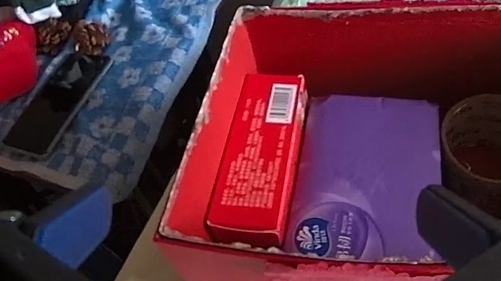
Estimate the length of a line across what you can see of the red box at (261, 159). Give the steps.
True size: about 4.7 cm
Edge pixels: (224, 152), (296, 166)
Apparent size = sqrt((296 - 224)^2 + (166 - 152)^2) = 73 px
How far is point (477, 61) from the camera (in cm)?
32.6
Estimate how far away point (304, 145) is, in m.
0.319
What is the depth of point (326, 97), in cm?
34.5
